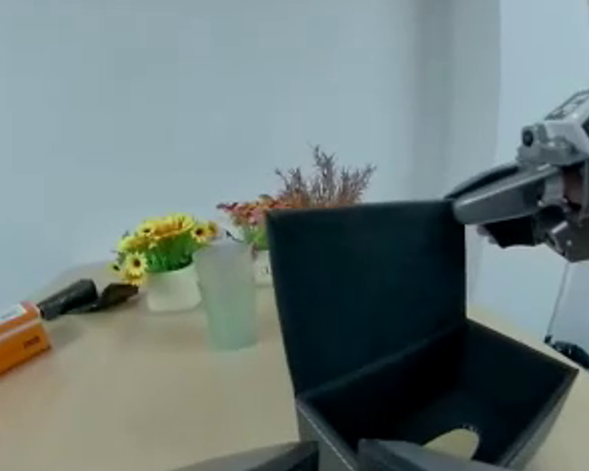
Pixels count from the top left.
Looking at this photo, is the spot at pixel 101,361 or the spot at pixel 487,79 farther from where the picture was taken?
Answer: spot at pixel 487,79
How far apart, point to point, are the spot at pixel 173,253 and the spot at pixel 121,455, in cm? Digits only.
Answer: 35.3
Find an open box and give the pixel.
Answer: 469,395
